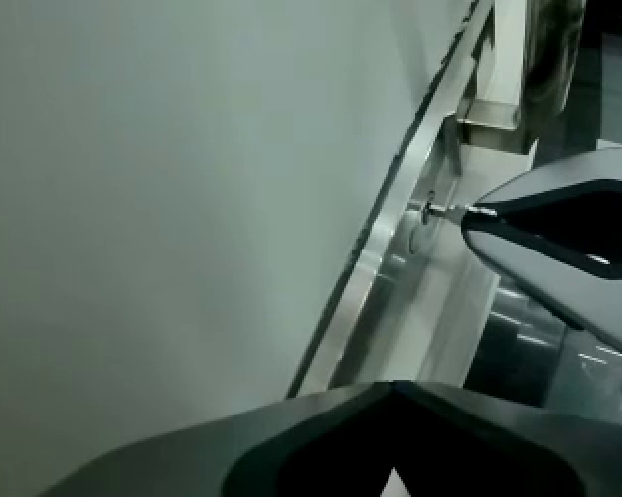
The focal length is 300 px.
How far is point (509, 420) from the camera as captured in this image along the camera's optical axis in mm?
61

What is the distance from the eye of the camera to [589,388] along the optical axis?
370 mm

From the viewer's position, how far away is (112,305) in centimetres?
6.3

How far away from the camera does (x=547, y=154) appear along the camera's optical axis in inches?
18.57

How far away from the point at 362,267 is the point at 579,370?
0.572m

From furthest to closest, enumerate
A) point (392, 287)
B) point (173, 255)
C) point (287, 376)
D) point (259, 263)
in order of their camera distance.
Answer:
point (392, 287) > point (287, 376) > point (259, 263) > point (173, 255)

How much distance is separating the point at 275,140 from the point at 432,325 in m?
0.160

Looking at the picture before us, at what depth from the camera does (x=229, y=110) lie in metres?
0.070

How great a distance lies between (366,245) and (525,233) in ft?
0.246

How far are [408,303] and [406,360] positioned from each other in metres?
0.039

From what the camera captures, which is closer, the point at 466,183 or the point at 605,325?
the point at 605,325

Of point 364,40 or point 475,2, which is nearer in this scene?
point 364,40

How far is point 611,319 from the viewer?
0.252ft

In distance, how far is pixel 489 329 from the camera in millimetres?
484

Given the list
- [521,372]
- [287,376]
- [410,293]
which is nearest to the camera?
[287,376]

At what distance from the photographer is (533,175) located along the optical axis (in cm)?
12.0

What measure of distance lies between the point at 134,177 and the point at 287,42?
5.2 centimetres

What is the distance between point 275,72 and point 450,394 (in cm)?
11.1

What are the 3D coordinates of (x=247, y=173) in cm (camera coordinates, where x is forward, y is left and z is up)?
(8.0, 1.7, 2.0)

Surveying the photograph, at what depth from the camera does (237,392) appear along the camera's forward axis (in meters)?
0.102

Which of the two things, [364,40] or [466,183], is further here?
[466,183]

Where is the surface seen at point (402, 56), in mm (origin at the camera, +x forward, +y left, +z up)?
(117, -38, 88)

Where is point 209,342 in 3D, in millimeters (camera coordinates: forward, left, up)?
(87, 30, -27)
